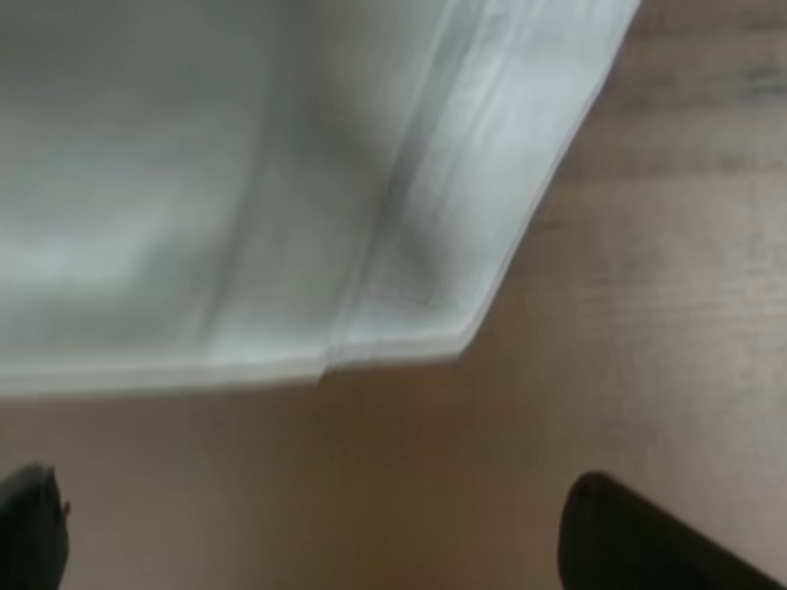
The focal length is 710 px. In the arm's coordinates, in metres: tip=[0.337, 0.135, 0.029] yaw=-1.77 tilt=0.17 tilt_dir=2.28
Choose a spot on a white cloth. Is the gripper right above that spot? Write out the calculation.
White cloth: pixel (95, 119)
Spot straight below the gripper: (335, 328)
Error right in the image ≈ -0.037 m
Error up in the image ≈ 0.038 m
Image right, in the arm's axes = (cos(yaw), sin(yaw)) = (cos(-1.77), sin(-1.77)) = (-0.198, -0.980)
Image up, in the arm's axes = (-sin(yaw), cos(yaw)) = (0.980, -0.198)
Move = error right × image right + error up × image up = -0.037 × (-0.198, -0.980) + 0.038 × (0.980, -0.198) = (0.045, 0.029) m
Target = tip + move = (0.337, 0.135) + (0.045, 0.029) = (0.382, 0.164) m
Distance to move = √(0.045² + 0.029²) = 0.054 m
Lined up (within 0.02 m)? 0.054 ≥ 0.02, so no
